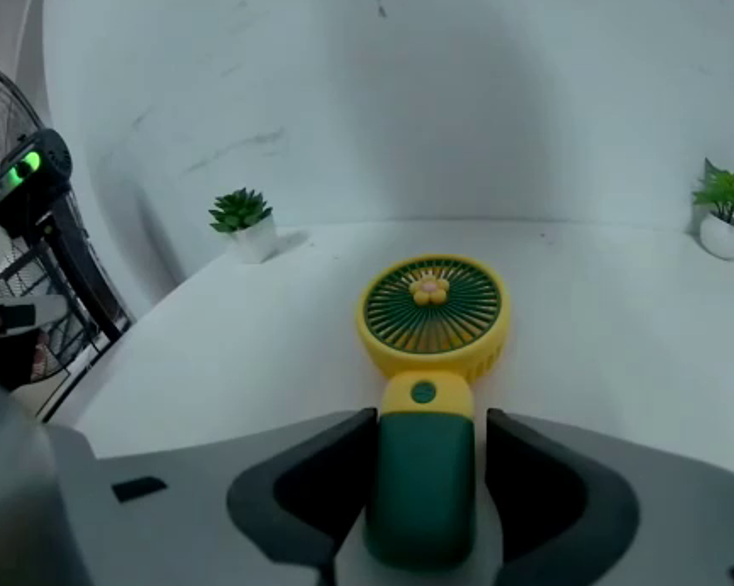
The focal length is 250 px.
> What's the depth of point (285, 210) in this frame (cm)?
38.7 cm
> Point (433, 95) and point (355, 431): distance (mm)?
300 mm
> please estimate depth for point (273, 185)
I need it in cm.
37.1 cm
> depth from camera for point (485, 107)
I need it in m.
0.207 m
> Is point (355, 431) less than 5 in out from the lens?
yes
